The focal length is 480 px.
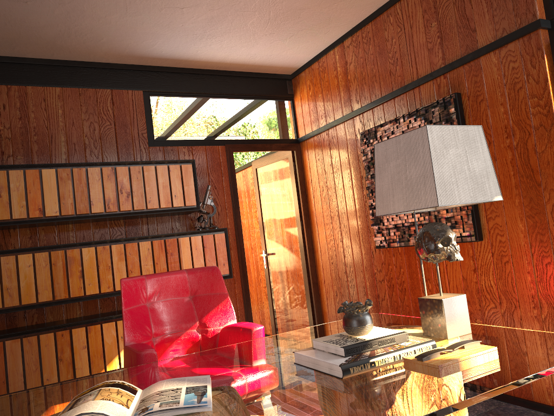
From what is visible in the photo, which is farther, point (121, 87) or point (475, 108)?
point (121, 87)

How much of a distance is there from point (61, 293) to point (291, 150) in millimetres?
2282

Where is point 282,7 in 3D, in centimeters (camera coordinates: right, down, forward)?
(4, -133, 318)

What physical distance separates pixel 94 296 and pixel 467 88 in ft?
8.83

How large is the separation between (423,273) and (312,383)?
27.7 inches

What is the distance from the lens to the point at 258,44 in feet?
12.2

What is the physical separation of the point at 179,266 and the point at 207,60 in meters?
1.69

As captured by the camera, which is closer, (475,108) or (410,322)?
(410,322)

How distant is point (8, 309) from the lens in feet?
9.78

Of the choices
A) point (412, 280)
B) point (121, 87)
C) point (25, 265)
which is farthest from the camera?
point (121, 87)

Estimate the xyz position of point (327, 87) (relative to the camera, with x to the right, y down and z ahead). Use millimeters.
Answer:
(422, -1004, 4002)

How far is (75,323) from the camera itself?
3.14 m

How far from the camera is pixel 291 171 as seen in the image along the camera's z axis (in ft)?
14.7

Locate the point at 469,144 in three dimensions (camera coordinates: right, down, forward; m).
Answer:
(0.67, -0.22, 1.67)

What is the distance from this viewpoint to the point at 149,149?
3.80 m

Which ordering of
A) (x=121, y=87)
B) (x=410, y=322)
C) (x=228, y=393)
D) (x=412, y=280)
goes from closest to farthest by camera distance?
1. (x=228, y=393)
2. (x=410, y=322)
3. (x=412, y=280)
4. (x=121, y=87)

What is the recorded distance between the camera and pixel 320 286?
4327mm

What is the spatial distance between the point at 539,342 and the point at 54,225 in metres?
3.09

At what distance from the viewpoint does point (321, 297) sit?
4.33 m

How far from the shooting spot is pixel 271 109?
439 centimetres

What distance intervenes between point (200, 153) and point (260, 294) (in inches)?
82.8

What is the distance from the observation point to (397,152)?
171cm

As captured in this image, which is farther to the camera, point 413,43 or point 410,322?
point 413,43
